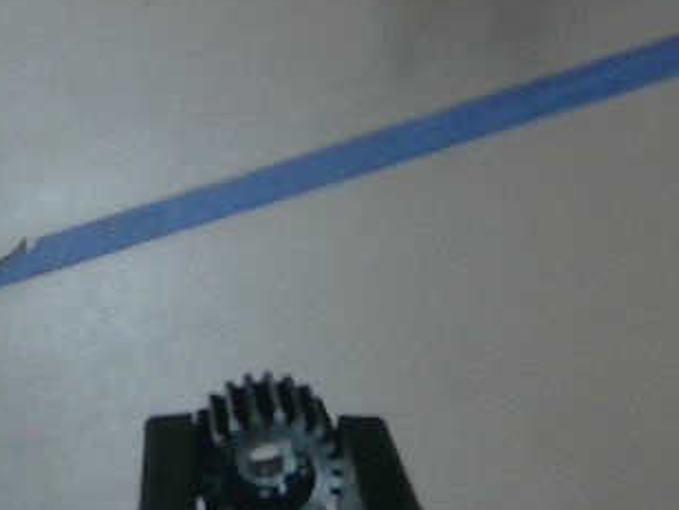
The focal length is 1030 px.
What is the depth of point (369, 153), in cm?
25.1
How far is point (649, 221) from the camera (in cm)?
25.0
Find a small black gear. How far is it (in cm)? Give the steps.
Pixel: (270, 475)
Endpoints: (203, 458), (335, 449)
Size in the image = sqrt((335 - 203)^2 + (458 - 449)^2) = 132 px
True size ≈ 1.9 cm
Distance from the camera = focal length * true size / size in the image = 1030 * 1.9 / 132 = 14.8 cm
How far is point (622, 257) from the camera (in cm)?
25.4
